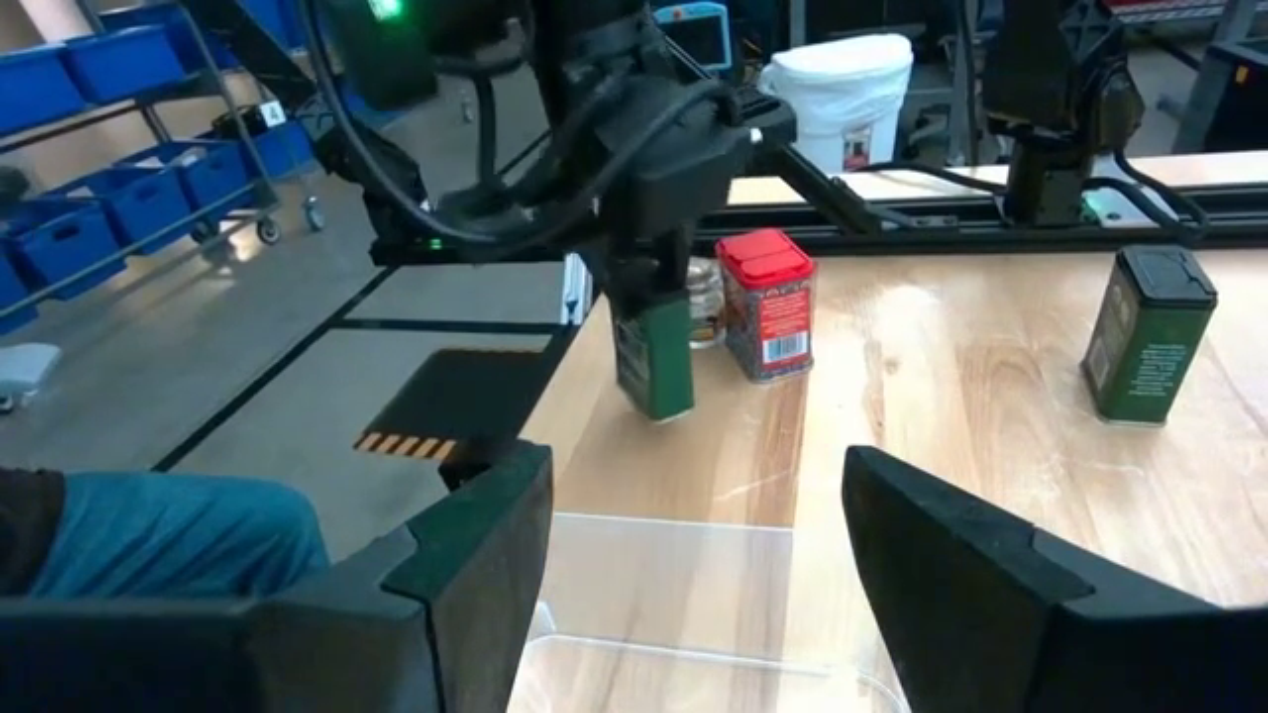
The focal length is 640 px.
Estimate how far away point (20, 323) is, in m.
2.529
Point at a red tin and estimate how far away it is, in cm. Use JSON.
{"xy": [769, 302], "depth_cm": 39.7}
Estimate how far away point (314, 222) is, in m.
3.399
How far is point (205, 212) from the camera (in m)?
3.075
